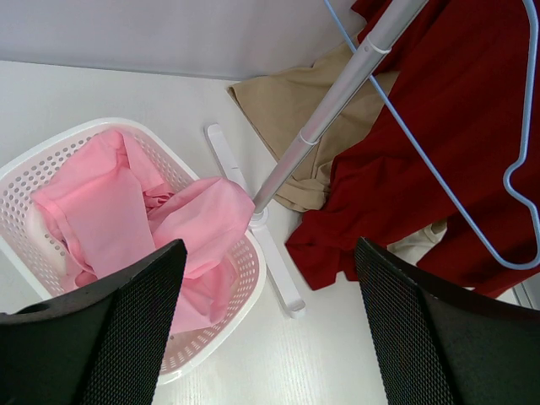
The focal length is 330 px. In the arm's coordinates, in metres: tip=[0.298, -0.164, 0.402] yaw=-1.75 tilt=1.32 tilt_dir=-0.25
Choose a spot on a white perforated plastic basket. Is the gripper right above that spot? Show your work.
White perforated plastic basket: pixel (27, 244)
Going straight down, the gripper lands at: (207, 315)
Offset right in the image ≈ -0.240 m
Offset up in the image ≈ 0.091 m
Image right, in the arm's axes = (cos(yaw), sin(yaw)) = (cos(-1.75), sin(-1.75)) = (-0.178, -0.984)
Image up, in the arm's axes = (-sin(yaw), cos(yaw)) = (0.984, -0.178)
Move = offset right · image right + offset up · image up = -0.240 · (-0.178, -0.984) + 0.091 · (0.984, -0.178) = (0.132, 0.220) m
New position = tip + move = (0.298, -0.164) + (0.132, 0.220) = (0.430, 0.056) m
Distance to move = √(0.132² + 0.220²) = 0.257 m
Lined up (within 0.02 m)? 0.257 ≥ 0.02, so no
